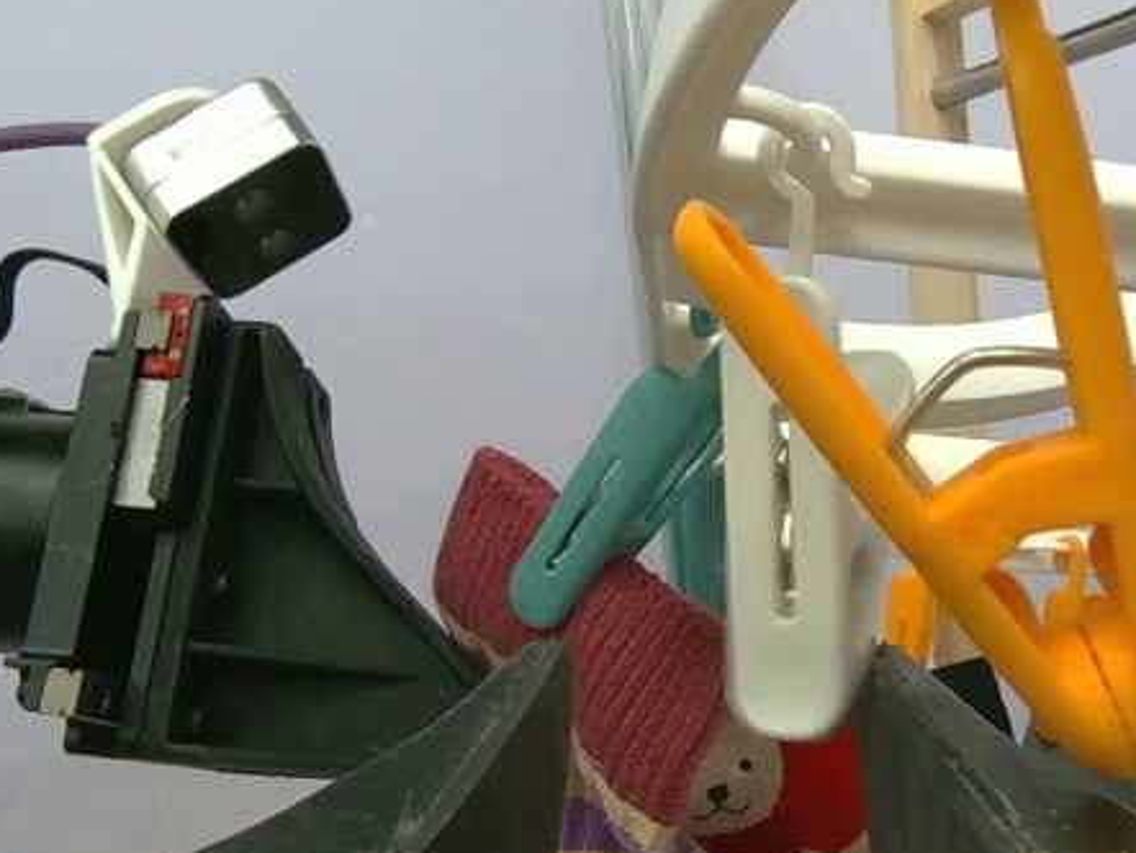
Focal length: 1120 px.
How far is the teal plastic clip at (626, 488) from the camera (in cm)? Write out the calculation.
True size ≈ 2.0 cm
Opposite edges: (589, 449), (661, 526)
Size in the image = √((661 − 589)² + (526 − 449)²) = 105 px
Depth = focal length × true size ÷ size in the image = 1120 × 2.0 ÷ 105 = 21.3 cm
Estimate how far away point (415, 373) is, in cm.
73.8
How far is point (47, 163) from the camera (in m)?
0.600
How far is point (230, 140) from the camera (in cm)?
26.0
